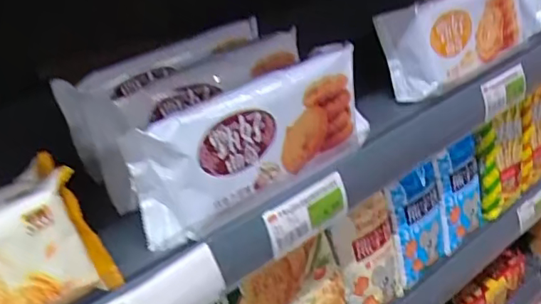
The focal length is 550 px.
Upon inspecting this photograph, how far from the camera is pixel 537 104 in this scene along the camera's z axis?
722mm

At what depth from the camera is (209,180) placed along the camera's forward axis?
0.38 m

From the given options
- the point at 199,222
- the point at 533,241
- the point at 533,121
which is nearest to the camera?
the point at 199,222

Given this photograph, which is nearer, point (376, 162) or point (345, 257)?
point (376, 162)

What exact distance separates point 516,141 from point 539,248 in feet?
1.11

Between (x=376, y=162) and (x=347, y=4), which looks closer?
(x=376, y=162)

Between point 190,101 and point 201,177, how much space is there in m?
0.07

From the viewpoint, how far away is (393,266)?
2.027 feet

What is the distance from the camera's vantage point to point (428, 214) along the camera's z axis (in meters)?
0.64

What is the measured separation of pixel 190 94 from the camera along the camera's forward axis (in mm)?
428

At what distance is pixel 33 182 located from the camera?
357 mm

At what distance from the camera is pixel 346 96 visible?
452mm

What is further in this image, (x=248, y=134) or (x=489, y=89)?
(x=489, y=89)

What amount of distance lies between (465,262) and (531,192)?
155 mm

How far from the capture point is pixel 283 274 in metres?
0.52

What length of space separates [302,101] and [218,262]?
0.450ft

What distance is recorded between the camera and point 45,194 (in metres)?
0.32

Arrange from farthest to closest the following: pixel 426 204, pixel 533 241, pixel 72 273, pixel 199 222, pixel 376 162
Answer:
1. pixel 533 241
2. pixel 426 204
3. pixel 376 162
4. pixel 199 222
5. pixel 72 273

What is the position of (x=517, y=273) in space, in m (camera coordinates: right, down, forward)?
(0.407, 0.201, 0.911)

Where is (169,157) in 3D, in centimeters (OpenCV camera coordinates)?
(-6.7, 0.4, 37.0)

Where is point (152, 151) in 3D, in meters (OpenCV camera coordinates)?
(-0.079, 0.000, 0.370)

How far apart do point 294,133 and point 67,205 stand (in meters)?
0.17

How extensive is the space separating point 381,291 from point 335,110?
25.9 cm
